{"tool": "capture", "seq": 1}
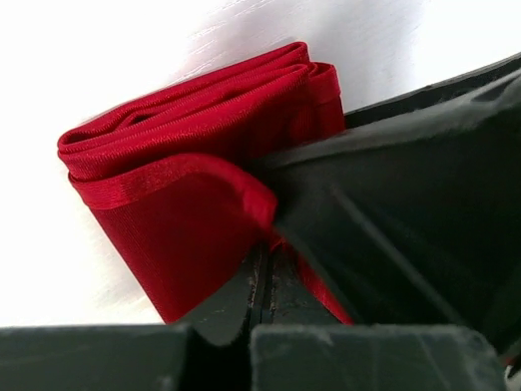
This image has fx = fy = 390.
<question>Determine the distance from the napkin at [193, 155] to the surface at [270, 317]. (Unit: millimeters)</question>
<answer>51</answer>
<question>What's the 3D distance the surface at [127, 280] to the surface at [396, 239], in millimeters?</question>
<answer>100</answer>
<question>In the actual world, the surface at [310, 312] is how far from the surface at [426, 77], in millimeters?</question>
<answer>122</answer>
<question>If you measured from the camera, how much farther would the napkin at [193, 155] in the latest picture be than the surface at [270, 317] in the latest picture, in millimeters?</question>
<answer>30</answer>
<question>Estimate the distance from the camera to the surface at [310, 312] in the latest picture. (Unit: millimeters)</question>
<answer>82</answer>
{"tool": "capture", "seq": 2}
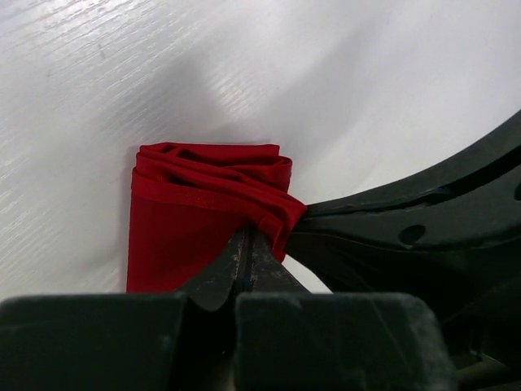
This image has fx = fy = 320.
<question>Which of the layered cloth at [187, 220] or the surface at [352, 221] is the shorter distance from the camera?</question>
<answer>surface at [352, 221]</answer>
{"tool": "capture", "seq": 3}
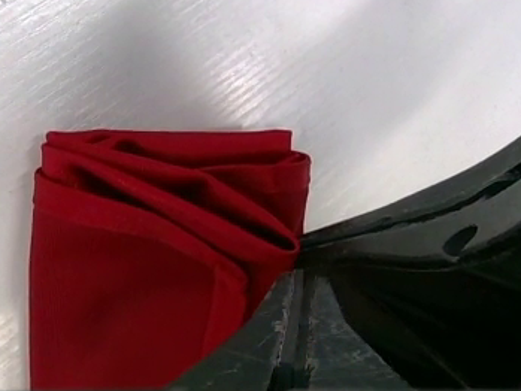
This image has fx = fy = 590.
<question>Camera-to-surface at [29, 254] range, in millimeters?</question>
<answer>176</answer>
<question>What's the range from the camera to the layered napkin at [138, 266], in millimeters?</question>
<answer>179</answer>
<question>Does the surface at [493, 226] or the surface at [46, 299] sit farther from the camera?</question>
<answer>surface at [46, 299]</answer>
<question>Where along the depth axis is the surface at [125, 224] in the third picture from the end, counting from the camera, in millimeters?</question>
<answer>116</answer>
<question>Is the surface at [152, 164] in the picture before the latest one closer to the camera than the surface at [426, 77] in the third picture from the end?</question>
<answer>Yes.</answer>
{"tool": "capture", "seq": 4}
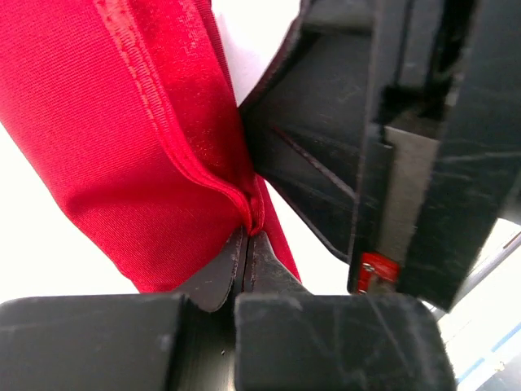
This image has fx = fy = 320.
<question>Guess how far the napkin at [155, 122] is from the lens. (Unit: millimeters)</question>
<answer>99</answer>
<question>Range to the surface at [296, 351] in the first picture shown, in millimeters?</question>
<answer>32</answer>
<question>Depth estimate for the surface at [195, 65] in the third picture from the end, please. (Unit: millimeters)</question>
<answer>146</answer>
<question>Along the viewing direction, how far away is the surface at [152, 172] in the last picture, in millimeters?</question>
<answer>112</answer>
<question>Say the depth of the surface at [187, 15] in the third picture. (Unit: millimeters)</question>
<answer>186</answer>
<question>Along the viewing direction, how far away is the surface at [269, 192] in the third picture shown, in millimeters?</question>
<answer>185</answer>
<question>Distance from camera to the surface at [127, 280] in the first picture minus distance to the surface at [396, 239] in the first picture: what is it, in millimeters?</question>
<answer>60</answer>
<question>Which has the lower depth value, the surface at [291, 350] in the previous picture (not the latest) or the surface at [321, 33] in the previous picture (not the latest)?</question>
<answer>surface at [291, 350] in the previous picture (not the latest)</answer>
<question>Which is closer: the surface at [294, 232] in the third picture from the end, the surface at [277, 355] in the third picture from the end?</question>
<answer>surface at [277, 355] in the third picture from the end</answer>
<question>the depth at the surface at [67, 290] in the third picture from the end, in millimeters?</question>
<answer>143</answer>
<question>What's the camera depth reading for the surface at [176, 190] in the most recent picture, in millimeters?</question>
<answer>119</answer>
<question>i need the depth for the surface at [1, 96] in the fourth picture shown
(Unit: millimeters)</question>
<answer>101</answer>
